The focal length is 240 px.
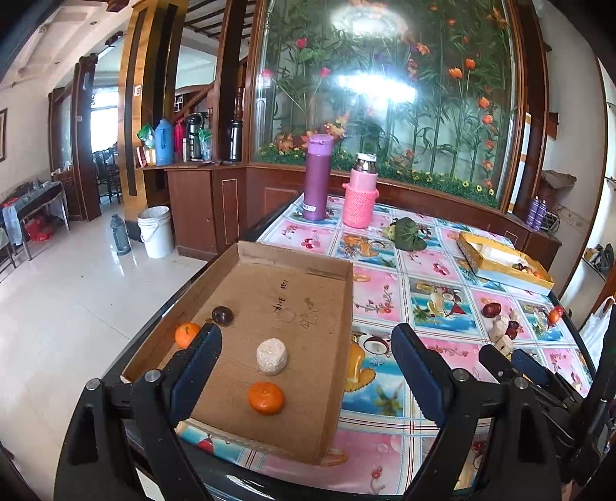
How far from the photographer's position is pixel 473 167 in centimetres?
121.4

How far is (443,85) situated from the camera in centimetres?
98.6

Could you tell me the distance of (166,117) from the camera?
5.189 ft

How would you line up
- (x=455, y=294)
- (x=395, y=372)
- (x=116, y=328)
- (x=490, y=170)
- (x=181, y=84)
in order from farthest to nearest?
(x=181, y=84) > (x=490, y=170) > (x=116, y=328) > (x=455, y=294) > (x=395, y=372)

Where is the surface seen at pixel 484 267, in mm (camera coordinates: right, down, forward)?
(401, 19, 423)

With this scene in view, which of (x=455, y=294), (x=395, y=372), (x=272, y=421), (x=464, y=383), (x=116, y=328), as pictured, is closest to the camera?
(x=464, y=383)

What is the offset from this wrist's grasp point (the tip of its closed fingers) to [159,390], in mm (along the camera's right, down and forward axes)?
(-50, 10, -70)

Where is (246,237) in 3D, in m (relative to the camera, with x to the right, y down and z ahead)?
(-0.132, -0.048, 0.505)

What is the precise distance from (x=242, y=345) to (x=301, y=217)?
0.436m

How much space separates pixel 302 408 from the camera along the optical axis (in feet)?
0.660

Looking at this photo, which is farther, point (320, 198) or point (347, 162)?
point (347, 162)

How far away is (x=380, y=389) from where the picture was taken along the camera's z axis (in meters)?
0.226

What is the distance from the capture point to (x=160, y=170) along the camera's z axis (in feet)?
5.612

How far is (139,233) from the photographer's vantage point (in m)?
1.864

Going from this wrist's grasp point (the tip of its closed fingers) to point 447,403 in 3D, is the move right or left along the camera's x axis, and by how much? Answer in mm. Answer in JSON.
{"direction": "right", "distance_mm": 47}

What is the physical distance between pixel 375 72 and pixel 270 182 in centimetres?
100.8

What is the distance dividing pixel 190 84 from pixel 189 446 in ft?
17.873

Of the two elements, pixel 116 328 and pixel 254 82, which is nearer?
pixel 116 328

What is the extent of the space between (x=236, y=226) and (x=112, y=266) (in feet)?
3.994

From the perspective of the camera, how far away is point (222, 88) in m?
1.240

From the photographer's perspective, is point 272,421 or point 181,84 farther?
point 181,84

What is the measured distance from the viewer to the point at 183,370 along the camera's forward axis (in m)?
0.071

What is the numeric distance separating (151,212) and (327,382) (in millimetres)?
2049

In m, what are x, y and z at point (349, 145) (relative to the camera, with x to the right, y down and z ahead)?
(0.268, -0.723, 1.362)

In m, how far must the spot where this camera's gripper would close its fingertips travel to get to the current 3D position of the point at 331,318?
0.196

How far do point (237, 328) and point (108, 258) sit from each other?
7.268 ft

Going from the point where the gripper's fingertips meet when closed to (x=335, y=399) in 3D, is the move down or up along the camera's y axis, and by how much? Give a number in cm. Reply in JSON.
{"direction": "down", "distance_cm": 9.5}
